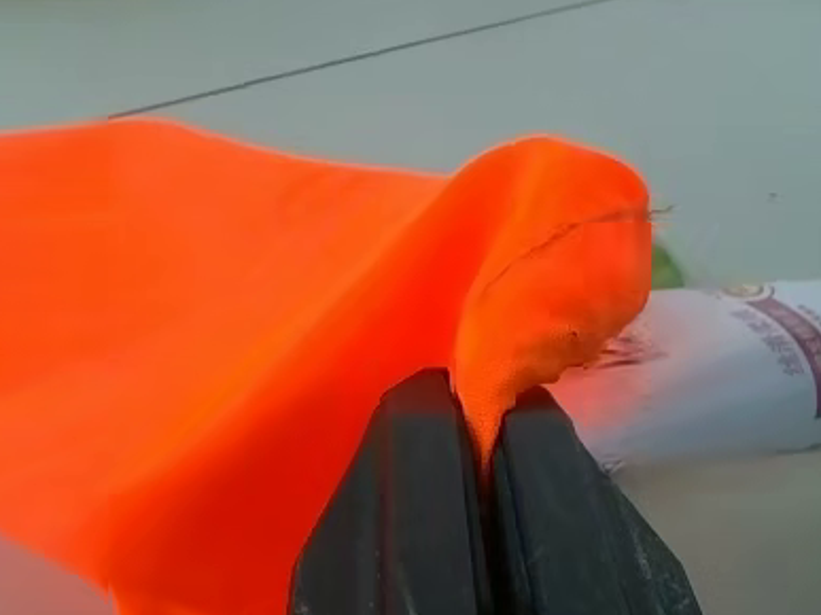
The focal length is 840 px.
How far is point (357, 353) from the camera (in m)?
0.11
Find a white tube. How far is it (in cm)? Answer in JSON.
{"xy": [773, 367], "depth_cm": 14.0}
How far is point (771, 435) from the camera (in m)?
0.14
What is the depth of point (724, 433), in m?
0.14
